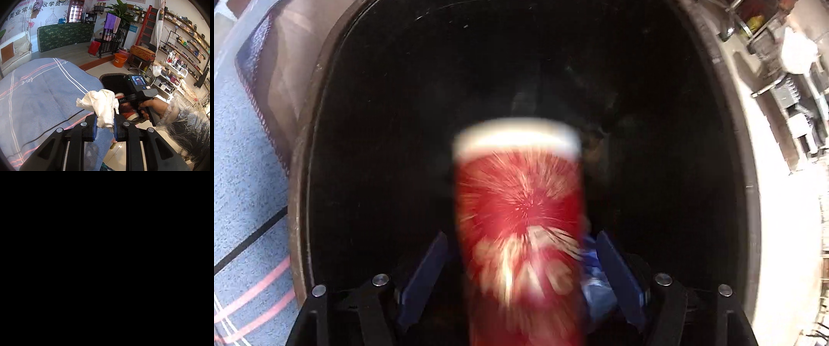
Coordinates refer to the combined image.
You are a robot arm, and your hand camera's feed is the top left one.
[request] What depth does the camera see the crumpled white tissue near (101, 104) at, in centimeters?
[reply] It's roughly 11.4 centimeters from the lens.
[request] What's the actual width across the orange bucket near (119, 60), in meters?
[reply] I'd put it at 0.264 meters.
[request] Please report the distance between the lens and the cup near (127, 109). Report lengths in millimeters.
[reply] Somewhere near 284 millimeters.
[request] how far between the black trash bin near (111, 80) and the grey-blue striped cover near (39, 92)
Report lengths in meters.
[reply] Around 0.380 meters, point to point.
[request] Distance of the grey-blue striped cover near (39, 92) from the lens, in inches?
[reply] The depth is 8.5 inches.
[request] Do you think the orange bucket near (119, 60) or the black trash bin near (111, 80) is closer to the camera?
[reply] the black trash bin
